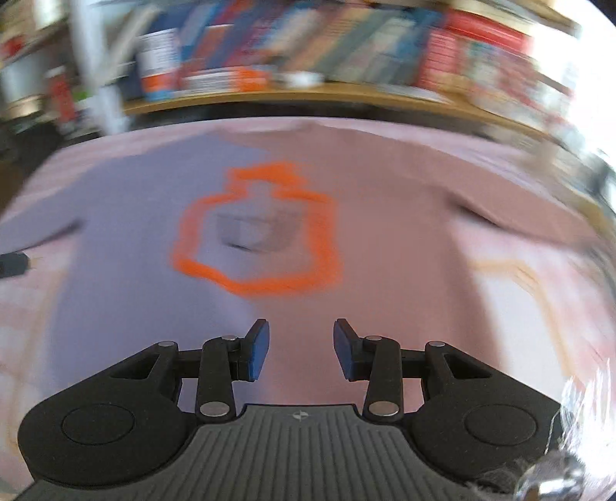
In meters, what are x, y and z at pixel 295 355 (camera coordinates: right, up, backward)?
(-0.002, -0.068, -0.192)

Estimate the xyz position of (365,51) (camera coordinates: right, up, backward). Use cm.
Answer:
(12.2, 37.5, -41.7)

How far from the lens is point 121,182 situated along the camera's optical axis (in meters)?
0.321

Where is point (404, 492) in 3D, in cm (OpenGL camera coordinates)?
(1.7, -3.8, -3.3)

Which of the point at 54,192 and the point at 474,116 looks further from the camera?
the point at 474,116

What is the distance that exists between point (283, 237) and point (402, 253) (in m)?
0.109

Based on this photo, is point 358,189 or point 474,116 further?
point 474,116

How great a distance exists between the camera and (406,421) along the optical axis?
0.052m

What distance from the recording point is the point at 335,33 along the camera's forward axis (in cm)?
39.7

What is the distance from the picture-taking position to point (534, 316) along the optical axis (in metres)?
0.207

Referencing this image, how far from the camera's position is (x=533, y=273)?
0.787ft

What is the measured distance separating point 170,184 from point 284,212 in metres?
0.153

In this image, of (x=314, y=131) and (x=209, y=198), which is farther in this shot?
(x=314, y=131)

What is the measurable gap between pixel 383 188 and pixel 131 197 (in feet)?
0.985

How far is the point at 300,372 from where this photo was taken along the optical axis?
184 mm

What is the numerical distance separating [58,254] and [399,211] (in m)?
0.402

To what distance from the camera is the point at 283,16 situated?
37.0 cm

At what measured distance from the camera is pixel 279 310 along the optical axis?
21.6cm

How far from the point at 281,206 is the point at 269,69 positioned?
13.46 inches

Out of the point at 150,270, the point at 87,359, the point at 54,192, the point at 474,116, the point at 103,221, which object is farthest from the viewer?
the point at 474,116

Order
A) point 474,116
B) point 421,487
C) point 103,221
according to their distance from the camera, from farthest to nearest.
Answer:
1. point 474,116
2. point 103,221
3. point 421,487

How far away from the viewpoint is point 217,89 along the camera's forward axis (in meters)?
0.440
